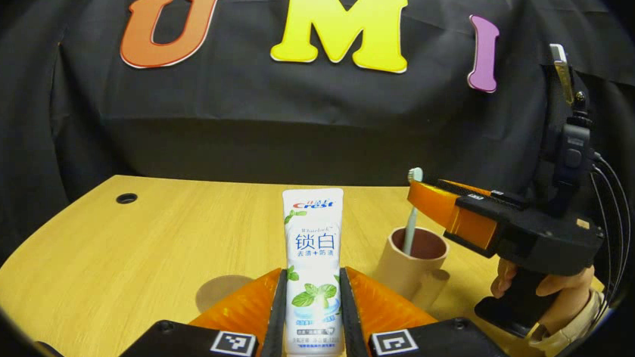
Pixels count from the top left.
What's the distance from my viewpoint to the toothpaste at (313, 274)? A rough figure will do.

approx. 12 cm

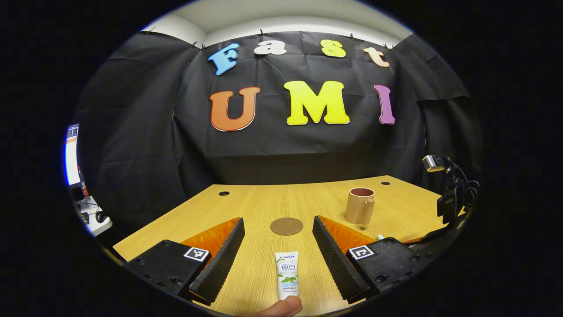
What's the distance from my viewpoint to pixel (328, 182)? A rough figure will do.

approx. 68 cm

